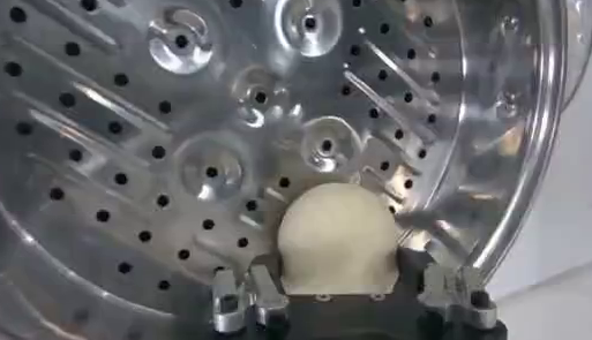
**How far is pixel <556, 193> from where the picture was taken, in inches?**
I'd estimate 19.4 inches.

**Distance of the holed steel floor at <241, 127> from the lens, in inches?**
Somewhere near 8.7 inches.

**camera-to-pixel <432, 74> minus camera-to-pixel <562, 48>, in inches?**
The gap is 2.5 inches.

**What's the front-to-back distance from pixel <521, 30> to pixel <371, 184>, relative to the camera, in inches?**
Pixel <371, 184> is farther by 2.2 inches.

**Would pixel <170, 4> be farther from the viewpoint than pixel <561, 128>?**
No.

